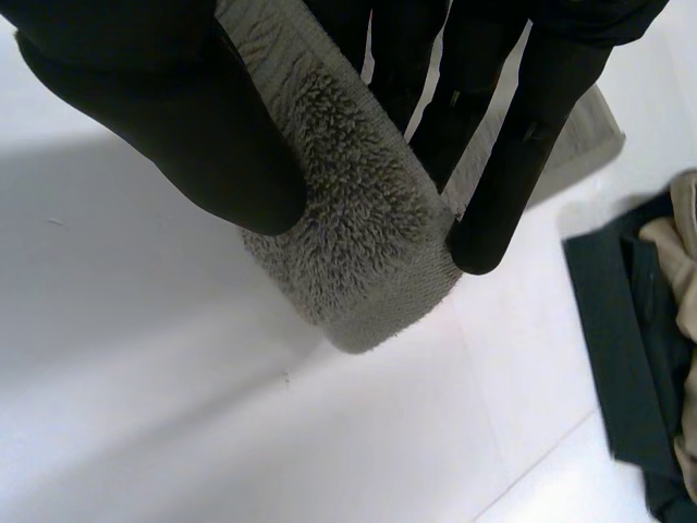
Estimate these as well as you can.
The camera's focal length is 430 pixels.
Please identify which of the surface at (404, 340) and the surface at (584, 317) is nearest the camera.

surface at (404, 340)

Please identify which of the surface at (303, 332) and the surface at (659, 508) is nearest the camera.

surface at (303, 332)

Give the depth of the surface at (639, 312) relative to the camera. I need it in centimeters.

30.8

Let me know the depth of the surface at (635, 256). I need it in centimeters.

31.1

